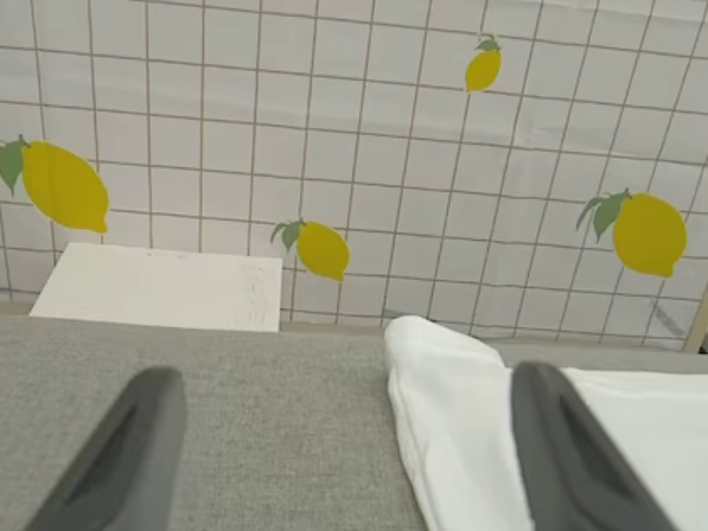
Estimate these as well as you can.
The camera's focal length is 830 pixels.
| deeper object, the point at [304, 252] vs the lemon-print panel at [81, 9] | the point at [304, 252] |
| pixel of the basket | no basket visible |
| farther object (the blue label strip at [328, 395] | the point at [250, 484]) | blue label strip not found |
